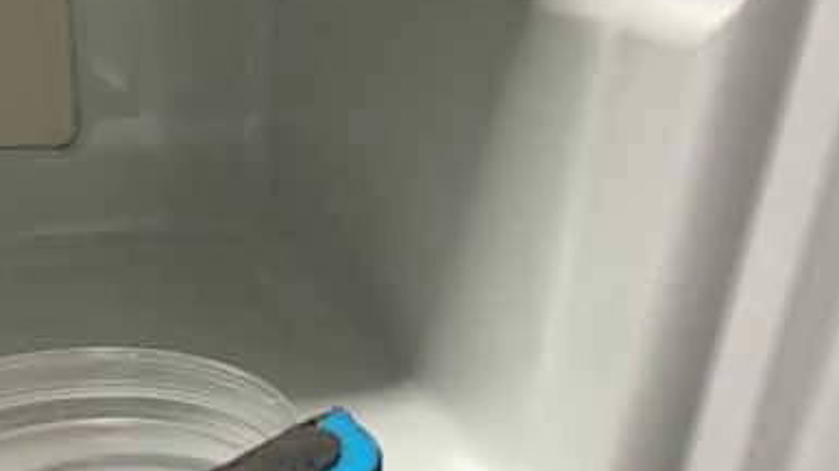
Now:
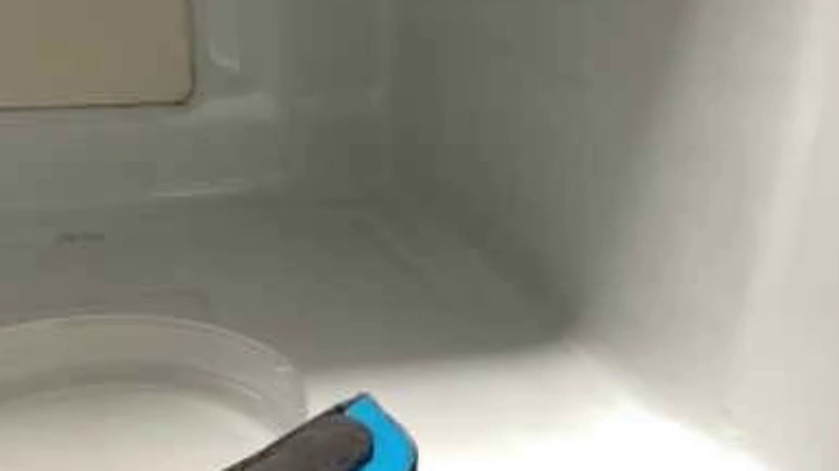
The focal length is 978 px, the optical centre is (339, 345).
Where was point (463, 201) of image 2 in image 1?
[324, 249]
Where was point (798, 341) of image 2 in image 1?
[570, 401]
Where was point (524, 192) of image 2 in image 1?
[373, 249]
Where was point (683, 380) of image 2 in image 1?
[492, 423]
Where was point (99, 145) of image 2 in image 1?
out of view
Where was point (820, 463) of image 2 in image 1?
out of view
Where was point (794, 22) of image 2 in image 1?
[566, 151]
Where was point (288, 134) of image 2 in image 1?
[167, 178]
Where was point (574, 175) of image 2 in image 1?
[412, 241]
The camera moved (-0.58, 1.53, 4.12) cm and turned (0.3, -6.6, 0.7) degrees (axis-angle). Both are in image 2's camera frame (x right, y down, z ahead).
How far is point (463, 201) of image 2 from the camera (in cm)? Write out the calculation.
Match in image 1: (324, 249)
Lens distortion: small
Corrected for the turn = (324, 249) rotated by (-0.3, 6.6, -0.7) degrees = (436, 253)
Shift in y = 253 − 201 = 52 px
Pixels from centre = 253 − 345 = -92 px
Depth = (focal length × move down − pixels from centre × move ahead) / shift = (978 × 1.53 − (-92) × 4.12) / 52 = (1496.34 − (-379.04)) / 52 = 1875.38 / 52 = 36.1 cm
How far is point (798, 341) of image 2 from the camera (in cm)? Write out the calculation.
Match in image 1: (570, 401)
Lens distortion: small
Corrected for the turn = (570, 401) rotated by (-0.3, 6.6, -0.7) degrees = (694, 405)
Shift in x = 694 − 798 = -104 px
Pixels from centre = 694 − 339 = 355 px
Depth = (focal length × move right − pixels from centre × move ahead) / shift = (978 × (-0.58) − 355 × 4.12) / (-104) = (-567.24 − 1462.6) / (-104) = -2029.84 / (-104) = 19.5 cm
